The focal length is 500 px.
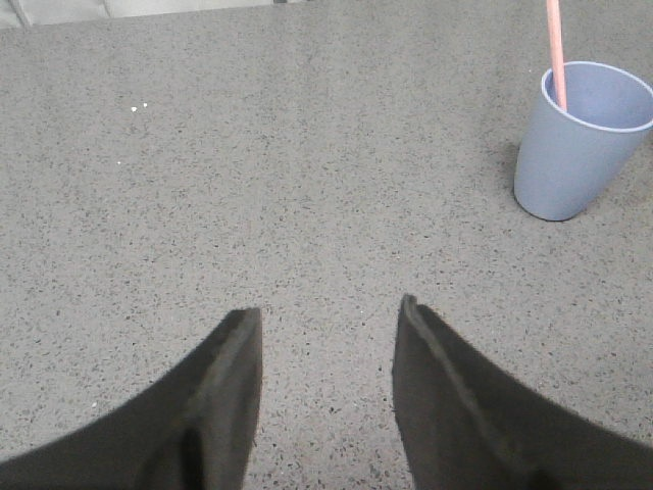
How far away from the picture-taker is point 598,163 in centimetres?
33.9

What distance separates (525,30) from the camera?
23.52 inches

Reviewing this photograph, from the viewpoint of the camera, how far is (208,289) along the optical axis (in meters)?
0.361

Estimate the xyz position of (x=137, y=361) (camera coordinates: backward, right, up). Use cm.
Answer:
(-32.5, -12.3, -9.0)

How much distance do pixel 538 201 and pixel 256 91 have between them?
0.952 feet

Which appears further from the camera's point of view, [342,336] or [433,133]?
[433,133]

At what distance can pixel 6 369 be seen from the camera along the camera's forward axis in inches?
12.65

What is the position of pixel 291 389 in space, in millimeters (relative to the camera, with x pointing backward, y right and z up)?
(-316, -23, -105)

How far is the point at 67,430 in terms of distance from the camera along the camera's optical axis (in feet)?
0.976

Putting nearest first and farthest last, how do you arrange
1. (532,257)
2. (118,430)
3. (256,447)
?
(118,430) → (256,447) → (532,257)

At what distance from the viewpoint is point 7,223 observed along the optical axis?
398mm

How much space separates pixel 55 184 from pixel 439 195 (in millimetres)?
324

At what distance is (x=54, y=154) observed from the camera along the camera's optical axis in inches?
17.61

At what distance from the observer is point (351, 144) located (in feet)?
1.521

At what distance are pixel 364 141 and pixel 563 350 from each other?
0.240 metres

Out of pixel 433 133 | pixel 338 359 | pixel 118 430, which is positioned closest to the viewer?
pixel 118 430

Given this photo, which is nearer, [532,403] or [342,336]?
[532,403]

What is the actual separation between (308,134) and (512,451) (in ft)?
1.394

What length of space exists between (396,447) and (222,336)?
23.1 cm

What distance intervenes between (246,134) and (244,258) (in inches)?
5.68

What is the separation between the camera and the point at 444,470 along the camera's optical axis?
86 millimetres

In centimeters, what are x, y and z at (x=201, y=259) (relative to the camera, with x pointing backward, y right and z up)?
(-37.7, -9.5, -2.8)

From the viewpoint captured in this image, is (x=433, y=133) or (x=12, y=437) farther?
(x=433, y=133)
